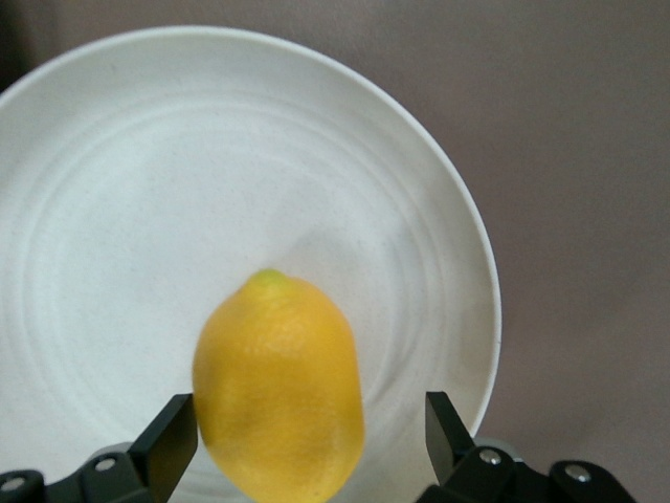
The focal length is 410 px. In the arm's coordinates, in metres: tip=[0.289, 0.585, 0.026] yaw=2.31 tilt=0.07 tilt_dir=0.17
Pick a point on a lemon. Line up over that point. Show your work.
Lemon: at (278, 399)
Going straight down, the gripper lands at: (310, 400)
Offset right in the picture ≈ -0.008 m
Offset up in the picture ≈ 0.014 m
Picture right, in the arm's axes = (cos(yaw), sin(yaw)) = (cos(2.31), sin(2.31)) = (-0.674, 0.739)
Picture up, in the arm's axes = (-sin(yaw), cos(yaw)) = (-0.739, -0.674)
Move = offset right × picture right + offset up × picture up = -0.008 × (-0.674, 0.739) + 0.014 × (-0.739, -0.674) = (-0.005, -0.015) m
Target = tip + move = (0.289, 0.585) + (-0.005, -0.015) = (0.284, 0.570) m
Length of the move = √((-0.005)² + (-0.015)²) = 0.016 m
Already lined up (within 0.02 m)? 0.016 < 0.02, so yes
